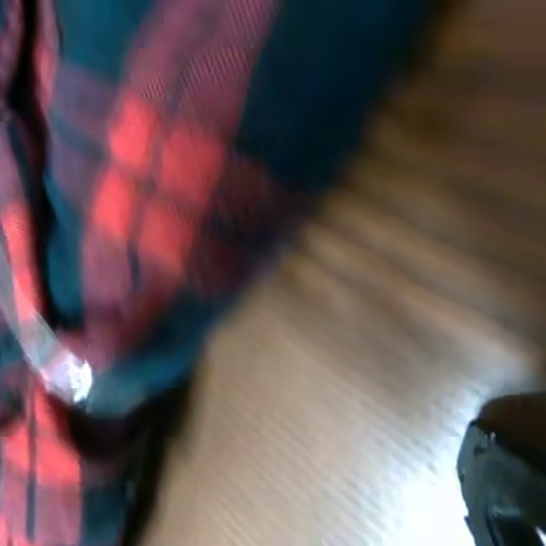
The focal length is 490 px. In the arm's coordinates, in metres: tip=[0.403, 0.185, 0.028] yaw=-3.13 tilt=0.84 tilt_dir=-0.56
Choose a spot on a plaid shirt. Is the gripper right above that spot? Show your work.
Plaid shirt: at (32, 249)
Spot straight below the gripper: (313, 406)
Gap right in the picture ≈ -0.056 m
Gap up in the picture ≈ 0.039 m
Picture right, in the arm's axes = (cos(yaw), sin(yaw)) = (cos(-3.13), sin(-3.13)) = (-1.000, -0.012)
Picture up, in the arm's axes = (-sin(yaw), cos(yaw)) = (0.012, -1.000)
Move = gap right × picture right + gap up × picture up = -0.056 × (-1.000, -0.012) + 0.039 × (0.012, -1.000) = (0.056, -0.038) m
New position = tip + move = (0.403, 0.185) + (0.056, -0.038) = (0.459, 0.147) m
Distance to move = √(0.056² + (-0.038)²) = 0.068 m
Lined up (within 0.02 m)? 0.068 ≥ 0.02, so no
